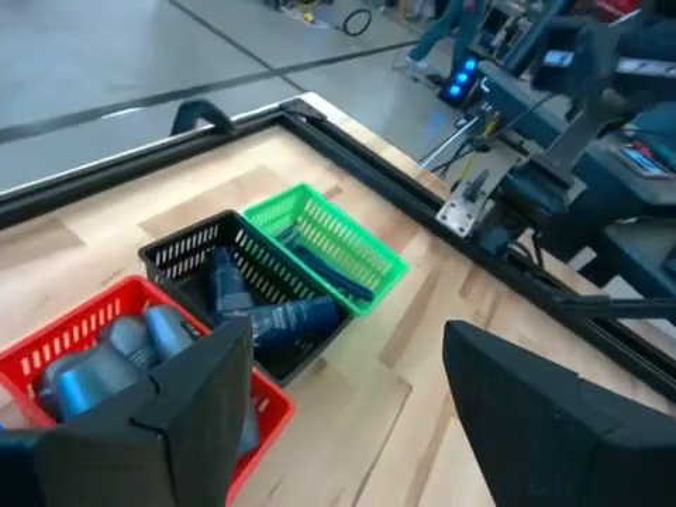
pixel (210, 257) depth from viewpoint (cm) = 42
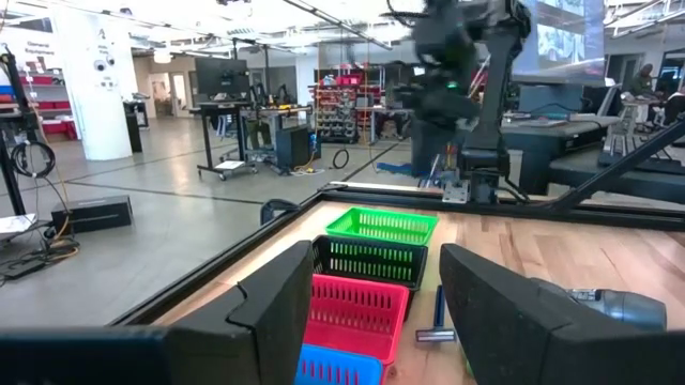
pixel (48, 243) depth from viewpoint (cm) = 216
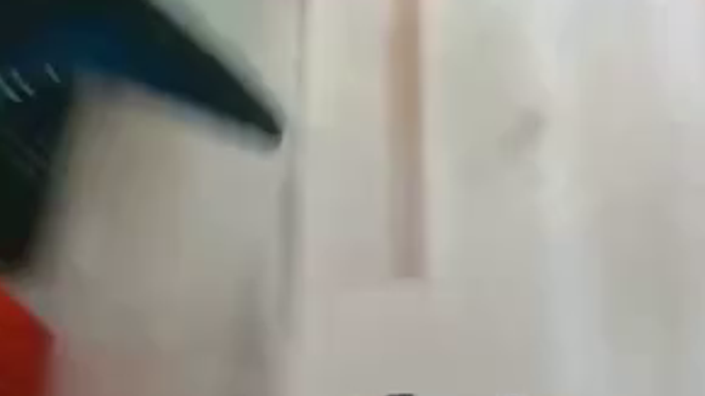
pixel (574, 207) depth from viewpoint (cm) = 23
